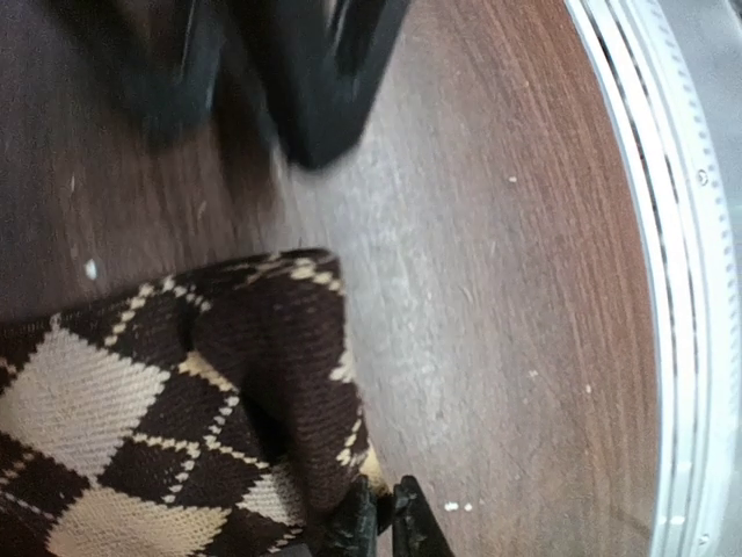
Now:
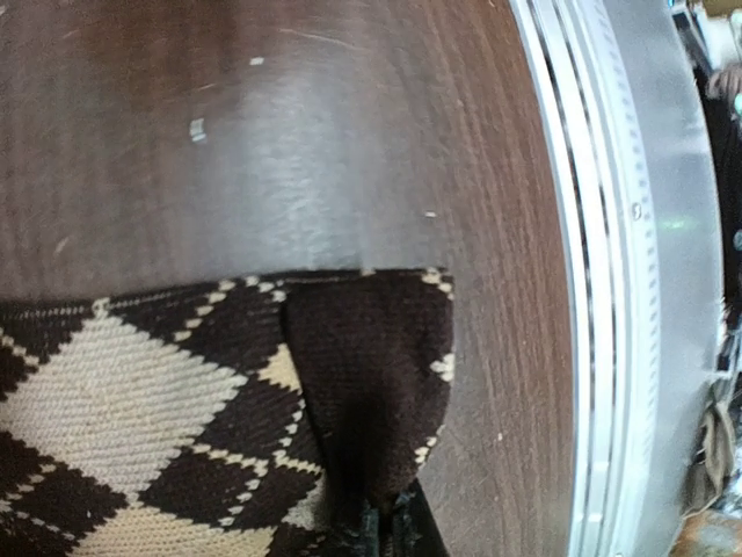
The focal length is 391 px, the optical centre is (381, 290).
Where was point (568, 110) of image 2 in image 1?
[627, 87]
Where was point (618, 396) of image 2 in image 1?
[701, 384]
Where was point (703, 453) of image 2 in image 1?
out of view
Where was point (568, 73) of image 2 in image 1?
[622, 51]
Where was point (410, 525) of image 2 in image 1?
on the gripper
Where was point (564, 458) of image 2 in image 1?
[646, 449]
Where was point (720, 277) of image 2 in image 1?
out of view
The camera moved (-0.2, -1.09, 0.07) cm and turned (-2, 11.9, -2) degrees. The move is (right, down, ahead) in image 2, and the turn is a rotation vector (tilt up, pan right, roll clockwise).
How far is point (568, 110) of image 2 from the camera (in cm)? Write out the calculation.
In image 1: (627, 87)
Lens distortion: too large to triangulate
Depth by eye ≈ 15.9 cm
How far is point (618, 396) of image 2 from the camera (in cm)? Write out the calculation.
In image 1: (701, 384)
Lens distortion: too large to triangulate
Depth by eye ≈ 19.7 cm
